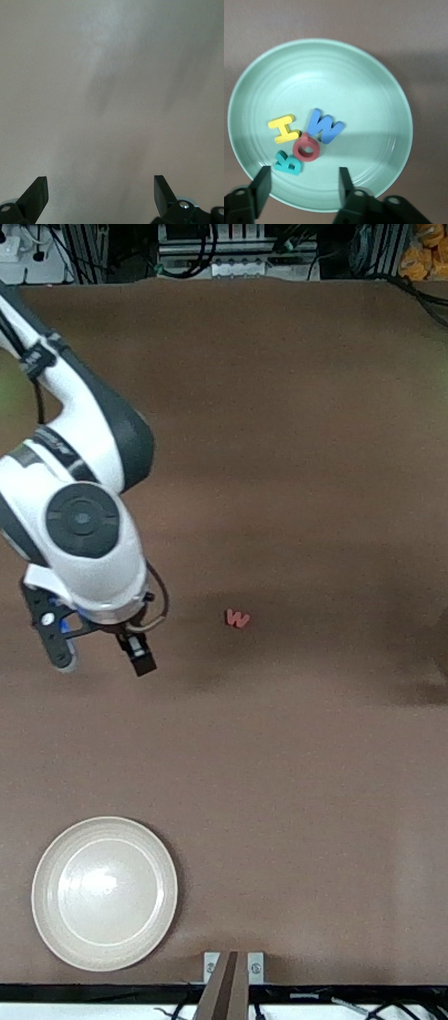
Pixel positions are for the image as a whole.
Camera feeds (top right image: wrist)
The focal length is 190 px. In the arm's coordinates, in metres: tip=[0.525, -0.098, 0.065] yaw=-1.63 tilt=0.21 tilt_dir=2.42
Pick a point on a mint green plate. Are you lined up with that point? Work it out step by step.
Mint green plate: pixel (363, 85)
Spot straight below the gripper: (314, 151)
Offset right in the picture: about 0.055 m
Offset up in the picture: about 0.077 m
Picture right, in the arm's axes = (cos(yaw), sin(yaw)) = (cos(-1.63), sin(-1.63)) = (-0.059, -0.998)
Picture up, in the arm's axes = (-sin(yaw), cos(yaw)) = (0.998, -0.059)
Move = offset right * picture right + offset up * picture up = 0.055 * (-0.059, -0.998) + 0.077 * (0.998, -0.059) = (0.074, -0.059) m
New position = tip + move = (0.525, -0.098) + (0.074, -0.059) = (0.599, -0.157) m
Length of the move = sqrt(0.074^2 + (-0.059)^2) = 0.095 m
Lined up (within 0.02 m)? 0.095 >= 0.02, so no
